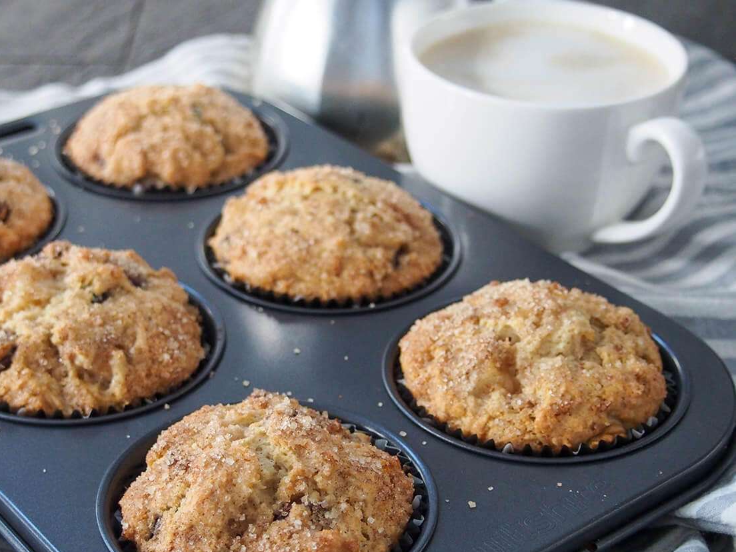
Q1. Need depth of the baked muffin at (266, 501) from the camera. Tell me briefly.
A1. That's 14.1 inches.

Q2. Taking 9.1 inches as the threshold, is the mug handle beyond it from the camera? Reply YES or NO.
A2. YES.

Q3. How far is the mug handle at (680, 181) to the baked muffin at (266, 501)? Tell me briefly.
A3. I'd say 6.8 inches.

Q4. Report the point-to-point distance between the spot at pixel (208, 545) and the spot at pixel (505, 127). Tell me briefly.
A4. 7.1 inches or so.

